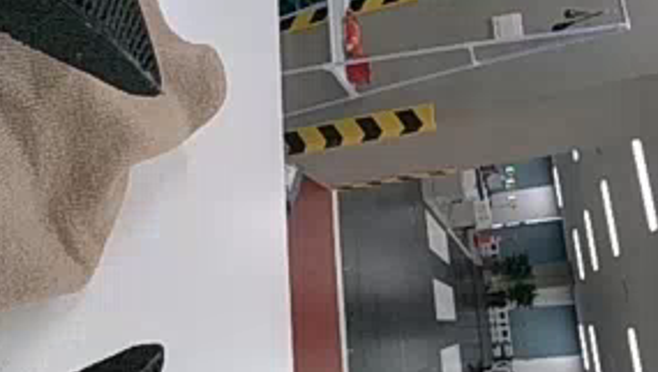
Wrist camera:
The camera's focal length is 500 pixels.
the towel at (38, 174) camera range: 0.24 metres
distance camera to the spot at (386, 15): 2.44 metres
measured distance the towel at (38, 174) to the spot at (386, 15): 2.38 metres
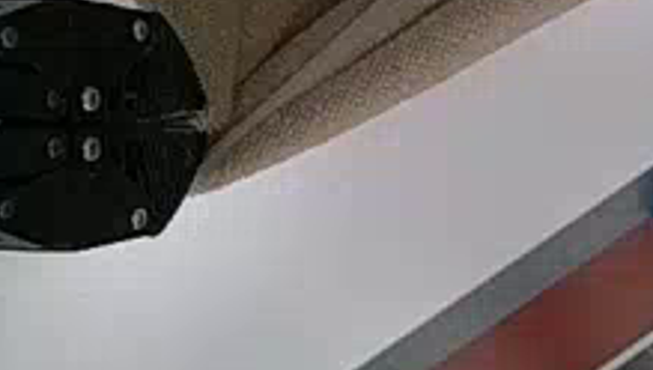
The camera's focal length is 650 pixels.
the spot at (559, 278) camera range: 2.16 metres
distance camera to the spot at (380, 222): 0.45 metres
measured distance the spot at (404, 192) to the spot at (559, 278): 1.89 metres
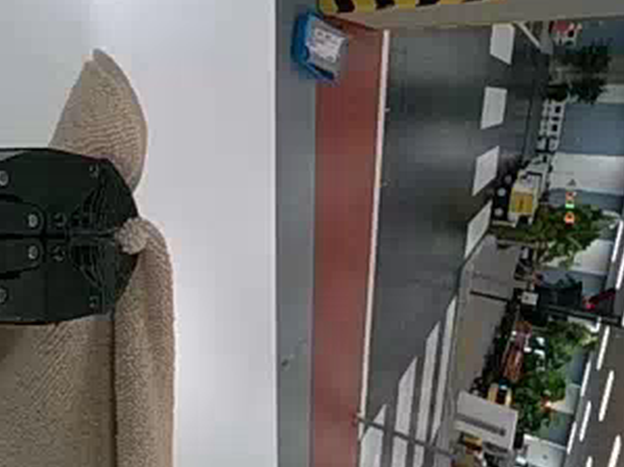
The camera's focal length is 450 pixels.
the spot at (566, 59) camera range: 11.80 metres
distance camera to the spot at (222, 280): 0.51 metres
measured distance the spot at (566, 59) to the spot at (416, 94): 10.49 metres
